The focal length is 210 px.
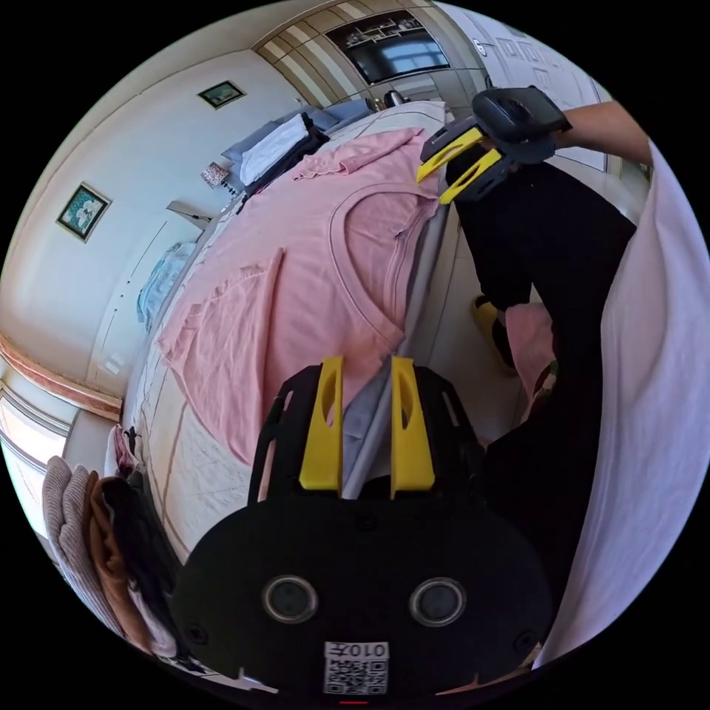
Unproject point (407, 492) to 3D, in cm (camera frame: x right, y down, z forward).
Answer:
(1.6, 4.3, 6.1)

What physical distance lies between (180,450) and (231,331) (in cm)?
18.2

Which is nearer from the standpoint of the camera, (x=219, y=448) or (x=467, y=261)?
(x=219, y=448)

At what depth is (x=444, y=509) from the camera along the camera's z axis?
0.155ft

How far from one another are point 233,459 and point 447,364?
0.77 metres

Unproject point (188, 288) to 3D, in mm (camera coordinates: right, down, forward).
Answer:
(-575, -254, 540)

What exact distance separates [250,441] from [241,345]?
0.321 ft

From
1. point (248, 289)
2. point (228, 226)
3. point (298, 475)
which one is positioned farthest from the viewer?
point (228, 226)

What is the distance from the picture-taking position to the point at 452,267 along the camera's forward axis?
88.4 centimetres

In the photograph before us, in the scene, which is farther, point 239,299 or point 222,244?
point 222,244

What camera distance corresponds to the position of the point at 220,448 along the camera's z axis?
0.590ft

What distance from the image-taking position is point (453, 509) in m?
0.05

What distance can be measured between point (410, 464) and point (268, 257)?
0.905 ft

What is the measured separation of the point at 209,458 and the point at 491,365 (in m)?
0.83

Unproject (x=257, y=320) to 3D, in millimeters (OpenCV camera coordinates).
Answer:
(-102, -43, 195)

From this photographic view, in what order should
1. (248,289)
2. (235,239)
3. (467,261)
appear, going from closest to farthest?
(248,289)
(235,239)
(467,261)

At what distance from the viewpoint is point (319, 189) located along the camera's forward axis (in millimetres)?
262

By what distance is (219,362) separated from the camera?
0.667ft

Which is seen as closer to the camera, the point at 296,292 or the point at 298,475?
the point at 298,475

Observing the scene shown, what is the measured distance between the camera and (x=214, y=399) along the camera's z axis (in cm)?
19.0

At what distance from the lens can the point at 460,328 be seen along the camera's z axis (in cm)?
78.5

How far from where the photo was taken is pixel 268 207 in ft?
1.18

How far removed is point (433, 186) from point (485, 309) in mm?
578
